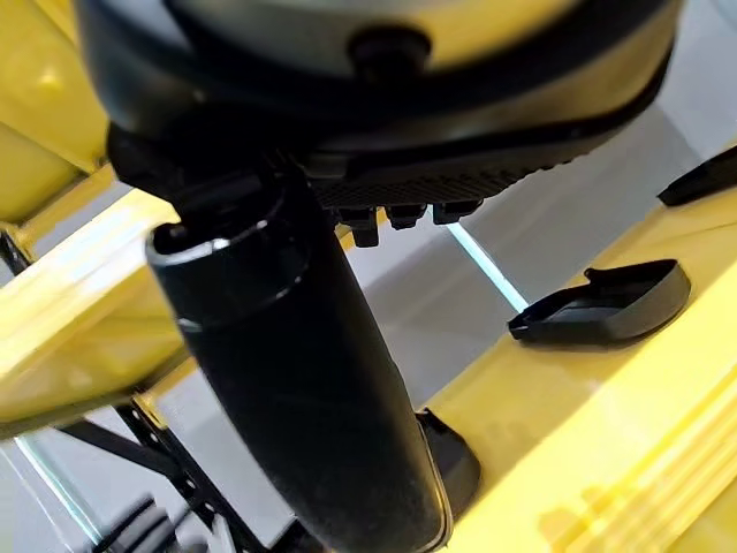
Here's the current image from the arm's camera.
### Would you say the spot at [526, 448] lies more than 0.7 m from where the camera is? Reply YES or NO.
NO.

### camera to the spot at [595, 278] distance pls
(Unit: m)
0.49 m from the camera.

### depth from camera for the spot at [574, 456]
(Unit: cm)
Roughly 31 cm from the viewpoint.

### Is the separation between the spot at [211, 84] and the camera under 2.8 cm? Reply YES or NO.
NO.

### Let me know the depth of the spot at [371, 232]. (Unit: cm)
Close to 15 cm.

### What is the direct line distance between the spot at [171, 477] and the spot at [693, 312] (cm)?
The distance is about 80 cm.

